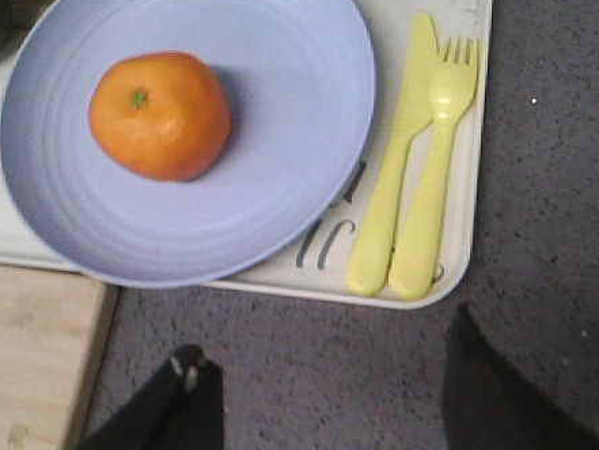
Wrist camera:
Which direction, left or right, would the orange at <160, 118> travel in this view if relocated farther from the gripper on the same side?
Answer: Left
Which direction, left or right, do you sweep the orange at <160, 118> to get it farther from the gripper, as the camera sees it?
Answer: Left
